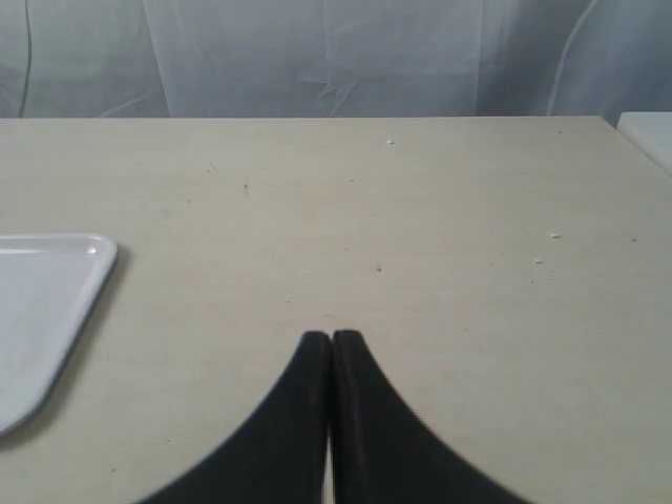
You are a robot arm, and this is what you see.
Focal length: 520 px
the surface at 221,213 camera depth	49.4 centimeters
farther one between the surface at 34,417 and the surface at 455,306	the surface at 455,306
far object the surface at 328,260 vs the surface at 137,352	the surface at 328,260
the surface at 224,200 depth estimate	51.6 centimeters
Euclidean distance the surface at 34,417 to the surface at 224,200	25.9 centimeters
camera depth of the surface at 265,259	43.4 centimeters
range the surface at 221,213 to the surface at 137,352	17.4 centimeters
